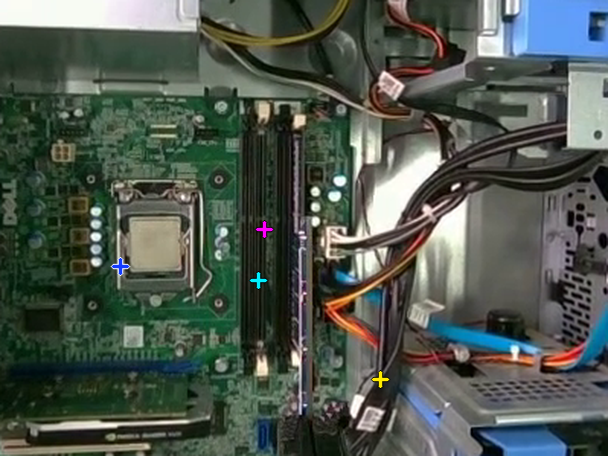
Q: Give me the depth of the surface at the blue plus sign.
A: It's roughly 13.8 inches from the lens.
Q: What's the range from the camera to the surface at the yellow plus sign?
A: That's 12.5 inches.
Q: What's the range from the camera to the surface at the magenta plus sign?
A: Estimated at 14.3 inches.
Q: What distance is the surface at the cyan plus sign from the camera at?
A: Roughly 14.5 inches.
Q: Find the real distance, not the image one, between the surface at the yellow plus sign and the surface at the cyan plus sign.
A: approx 3.8 inches
